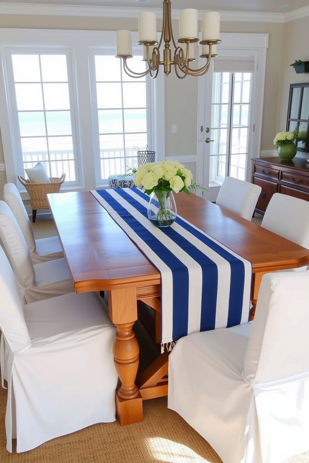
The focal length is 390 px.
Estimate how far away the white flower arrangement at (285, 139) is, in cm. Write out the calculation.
Edges: (273, 142), (294, 135)
True size ≈ 26.9 cm
Apparent size = √((294 − 273)² + (142 − 135)²) = 22 px
Distance = focal length × true size ÷ apparent size = 390 × 26.9 ÷ 22 = 476.9 cm
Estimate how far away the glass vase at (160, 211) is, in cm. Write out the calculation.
Edges: (161, 191), (161, 227)
True size ≈ 20.5 cm
Apparent size = 227 − 191 = 36 px
Distance = focal length × true size ÷ apparent size = 390 × 20.5 ÷ 36 = 222.1 cm
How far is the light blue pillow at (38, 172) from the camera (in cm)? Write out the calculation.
Edges: (37, 162), (47, 183)
True size ≈ 28.0 cm
Apparent size = √((47 − 37)² + (183 − 162)²) = 23 px
Distance = focal length × true size ÷ apparent size = 390 × 28.0 ÷ 23 = 474.8 cm
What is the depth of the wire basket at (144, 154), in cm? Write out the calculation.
Edges: (134, 146), (139, 166)
True size ≈ 27.5 cm
Apparent size = √((139 − 134)² + (166 − 146)²) = 21 px
Distance = focal length × true size ÷ apparent size = 390 × 27.5 ÷ 21 = 510.7 cm
